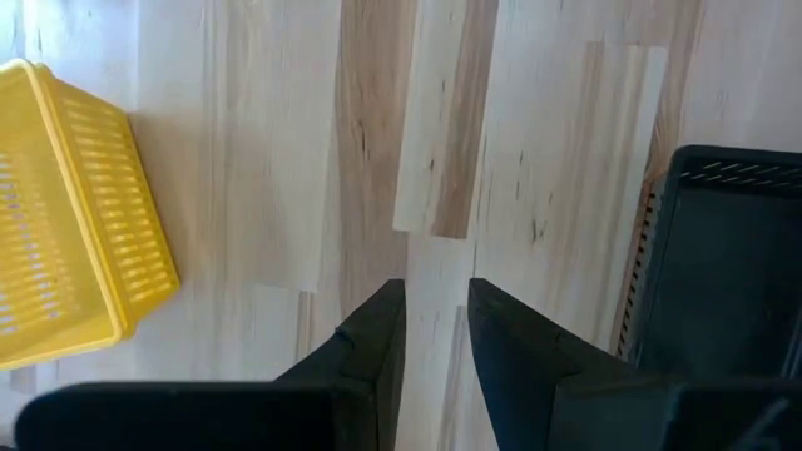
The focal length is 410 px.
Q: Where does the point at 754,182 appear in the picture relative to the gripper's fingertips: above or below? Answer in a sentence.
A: In the picture, the point at 754,182 is above the gripper's fingertips.
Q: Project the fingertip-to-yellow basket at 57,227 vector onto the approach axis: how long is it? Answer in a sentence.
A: Along the gripper's pointing direction, the yellow basket at 57,227 lies ahead of the fingertips by 6.6 inches.
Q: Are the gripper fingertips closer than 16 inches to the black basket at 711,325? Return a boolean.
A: true
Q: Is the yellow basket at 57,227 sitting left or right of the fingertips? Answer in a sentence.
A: Relative to my fingers, the yellow basket at 57,227 is on my left.
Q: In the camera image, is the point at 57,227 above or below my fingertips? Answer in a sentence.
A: The point at 57,227 appears above the fingertips in the camera image.
